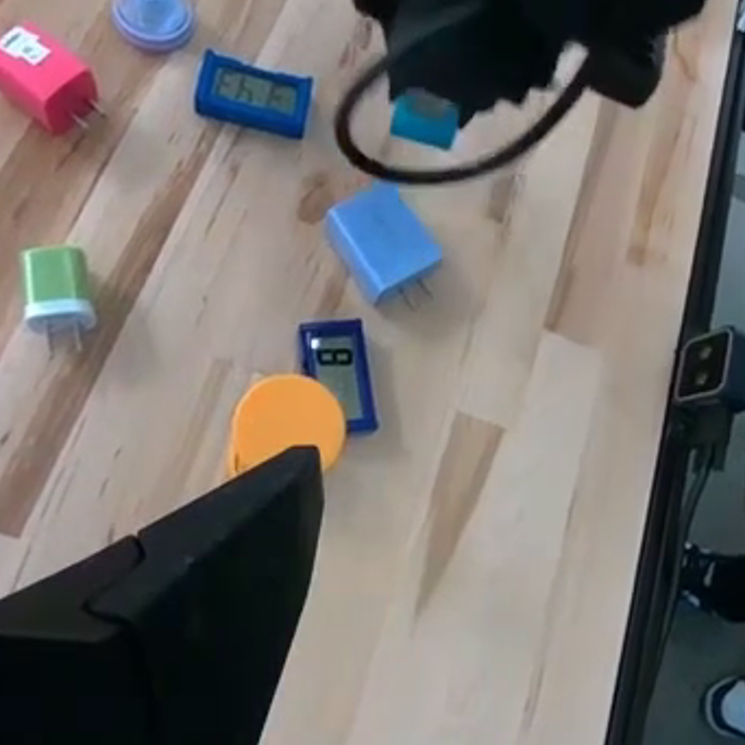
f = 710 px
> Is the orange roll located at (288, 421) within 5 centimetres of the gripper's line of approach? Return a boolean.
false
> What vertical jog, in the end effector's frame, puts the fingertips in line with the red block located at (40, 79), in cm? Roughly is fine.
7 centimetres up
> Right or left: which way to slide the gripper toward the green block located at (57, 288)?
left
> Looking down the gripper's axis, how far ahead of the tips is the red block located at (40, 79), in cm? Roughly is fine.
about 28 centimetres
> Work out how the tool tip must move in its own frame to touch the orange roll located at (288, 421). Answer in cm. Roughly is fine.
8 centimetres to the left / 6 centimetres down / 16 centimetres forward
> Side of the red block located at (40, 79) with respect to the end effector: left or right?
left
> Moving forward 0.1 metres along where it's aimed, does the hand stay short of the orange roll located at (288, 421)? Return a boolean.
true
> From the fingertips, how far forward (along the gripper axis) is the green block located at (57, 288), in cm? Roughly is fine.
about 22 centimetres
